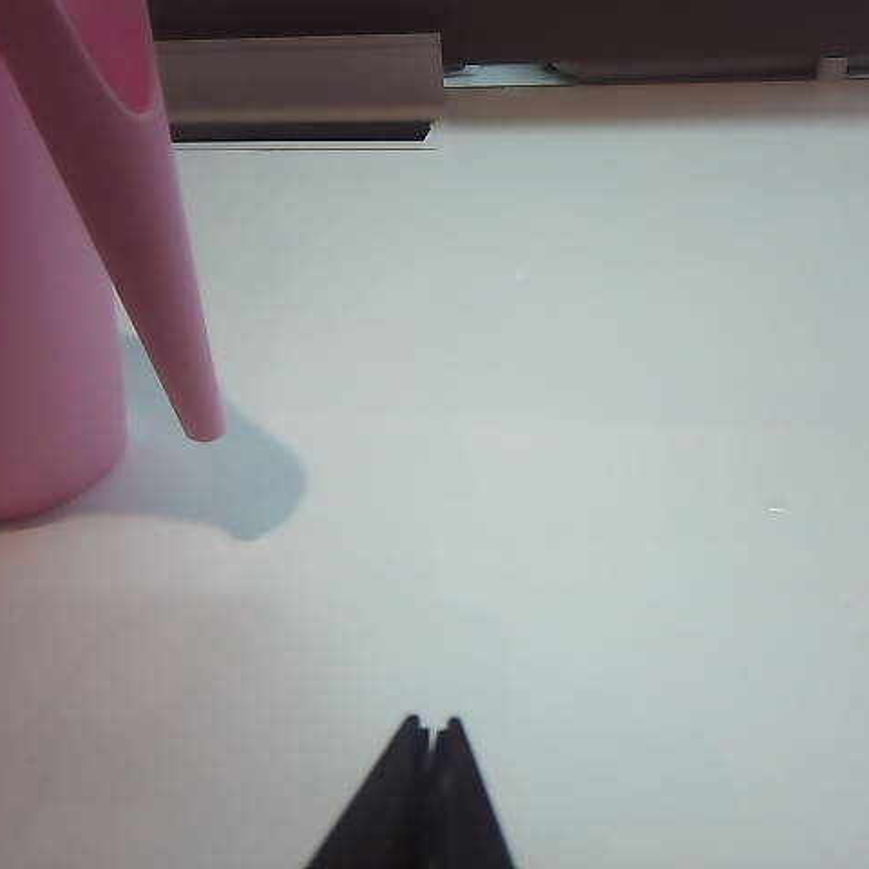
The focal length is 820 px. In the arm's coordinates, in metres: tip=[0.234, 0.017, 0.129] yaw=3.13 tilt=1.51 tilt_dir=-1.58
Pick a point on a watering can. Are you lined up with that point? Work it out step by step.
Watering can: pixel (22, 308)
Spot straight below the gripper: below the image
Offset right in the image ≈ -0.148 m
Offset up in the image ≈ 0.172 m
Image right, in the arm's axes = (cos(yaw), sin(yaw)) = (cos(3.13), sin(3.13)) = (-1.000, 0.012)
Image up, in the arm's axes = (-sin(yaw), cos(yaw)) = (-0.012, -1.000)
Move = offset right * image right + offset up * image up = -0.148 * (-1.000, 0.012) + 0.172 * (-0.012, -1.000) = (0.146, -0.174) m
Goal = tip + move = (0.234, 0.017) + (0.146, -0.174) = (0.380, -0.157) m
Distance to move = sqrt(0.146^2 + (-0.174)^2) = 0.227 m
Lined up (within 0.02 m)? 0.227 >= 0.02, so no
